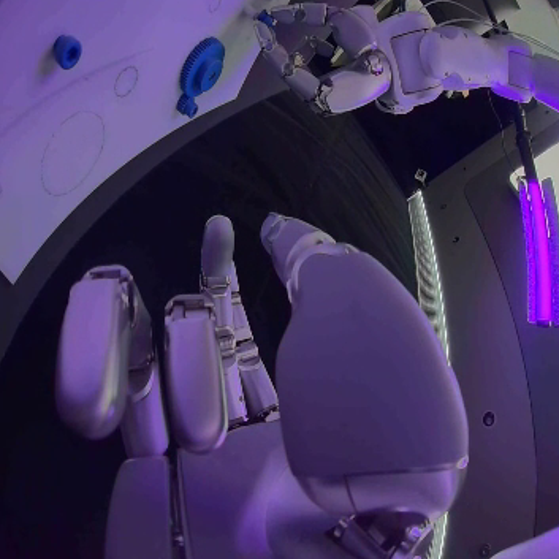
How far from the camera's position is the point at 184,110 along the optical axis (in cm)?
21.3

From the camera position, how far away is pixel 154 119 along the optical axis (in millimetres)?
190

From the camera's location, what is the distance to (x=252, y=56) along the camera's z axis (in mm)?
270

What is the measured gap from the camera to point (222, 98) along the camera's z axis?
1.004ft

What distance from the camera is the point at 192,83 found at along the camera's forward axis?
189mm

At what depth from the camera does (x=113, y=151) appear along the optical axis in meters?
0.16

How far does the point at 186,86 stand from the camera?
0.607 feet

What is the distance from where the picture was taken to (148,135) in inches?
7.82
